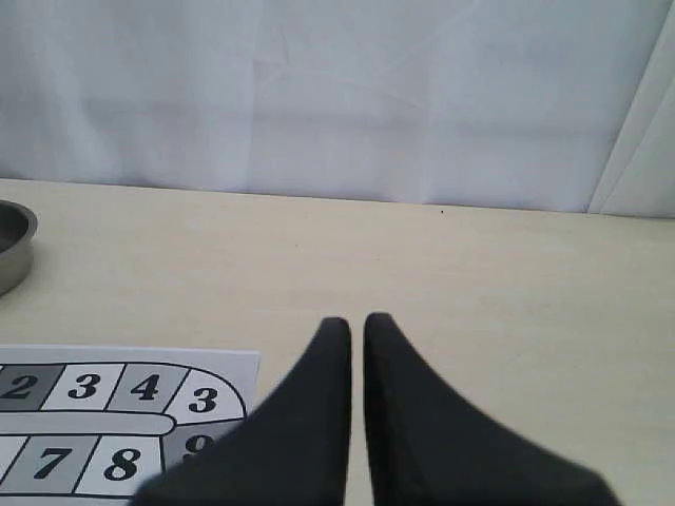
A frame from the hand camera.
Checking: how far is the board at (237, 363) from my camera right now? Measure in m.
0.424 m
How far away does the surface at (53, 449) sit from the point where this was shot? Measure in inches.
13.5 in
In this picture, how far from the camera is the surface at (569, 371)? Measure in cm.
44.0 cm
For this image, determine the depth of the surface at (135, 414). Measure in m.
0.372 m
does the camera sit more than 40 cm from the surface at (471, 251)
yep
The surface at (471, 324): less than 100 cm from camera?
yep
